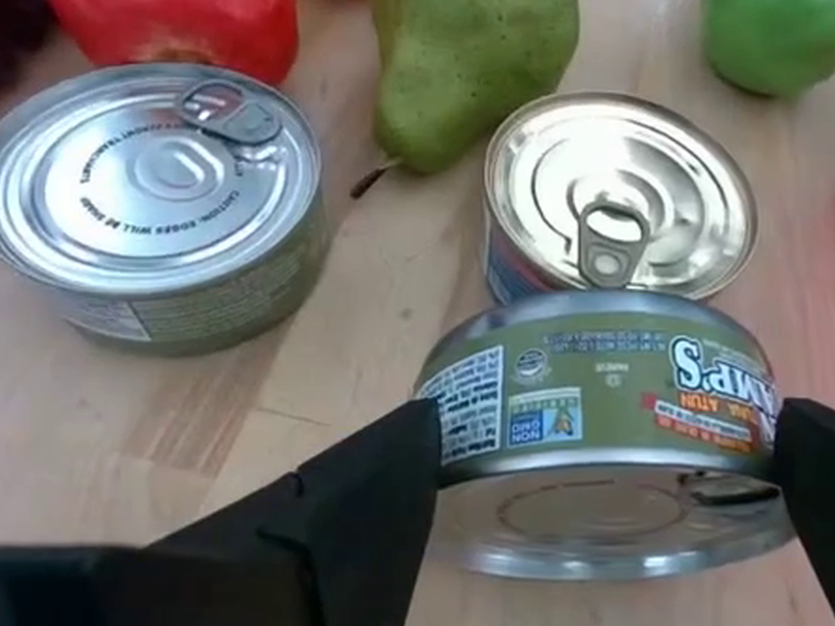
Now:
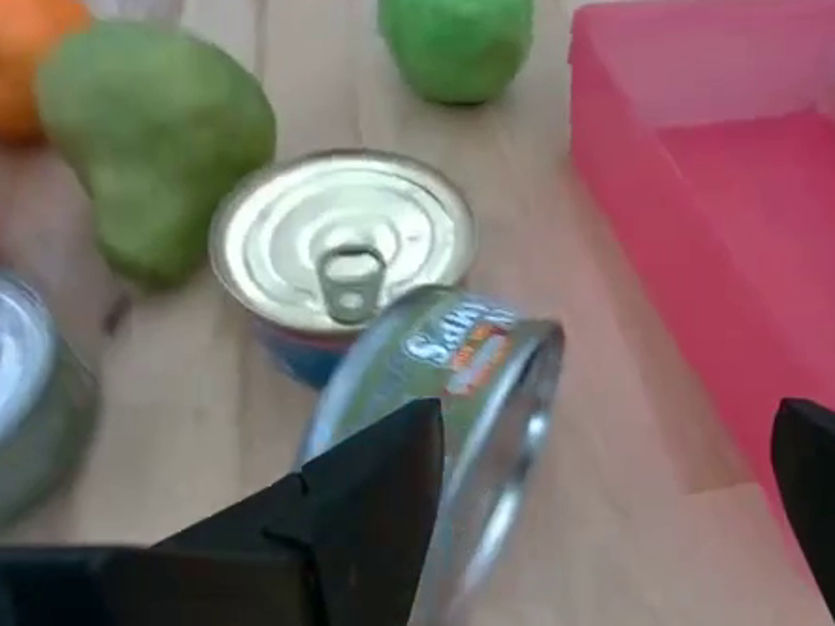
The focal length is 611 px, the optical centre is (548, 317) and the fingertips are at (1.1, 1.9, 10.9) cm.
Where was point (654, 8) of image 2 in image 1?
out of view
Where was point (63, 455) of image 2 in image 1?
[286, 302]
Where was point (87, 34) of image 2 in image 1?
out of view
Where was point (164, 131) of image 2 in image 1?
[482, 19]
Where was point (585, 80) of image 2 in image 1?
out of view
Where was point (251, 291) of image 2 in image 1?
[509, 212]
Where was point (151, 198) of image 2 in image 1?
[439, 82]
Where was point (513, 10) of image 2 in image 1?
out of view
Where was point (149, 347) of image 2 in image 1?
[382, 226]
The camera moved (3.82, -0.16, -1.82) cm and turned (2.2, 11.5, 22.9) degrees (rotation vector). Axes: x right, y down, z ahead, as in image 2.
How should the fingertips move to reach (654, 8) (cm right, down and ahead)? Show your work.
Match in image 1: out of view, so can't triangulate
Depth ≈ 27.8 cm
Right of the camera ≈ 4.9 cm
Down from the camera ≈ -14.2 cm
From the fingertips = (right, down, depth) − fingertips = (4.9, -14.2, 27.8) − (1.1, 1.9, 10.9) = (3.8, -16.1, 16.9) cm
Between the fingers? no
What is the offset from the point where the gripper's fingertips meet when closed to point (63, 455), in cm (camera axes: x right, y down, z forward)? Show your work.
Match in image 1: (286, 302)
Lens distortion: small
Without the rotation = (286, 302) rotated by (-2.2, -11.5, -22.9) degrees = (149, 466)
Parallax in x = 149 − 63 = 86 px
Pixels from centre = 149 − 548 = -399 px
Depth = (focal length × move right − pixels from centre × move ahead) ÷ parallax = (611 × 3.82 − (-399) × (-1.82)) ÷ 86 = (2334.02 − 726.18) ÷ 86 = 1607.84 ÷ 86 = 18.7 cm
Right of the camera ≈ -15.1 cm
Down from the camera ≈ 4.3 cm
From the fingertips = (right, down, depth) − fingertips = (-15.1, 4.3, 18.7) − (1.1, 1.9, 10.9) = (-16.2, 2.4, 7.8) cm
Between the fingers? no
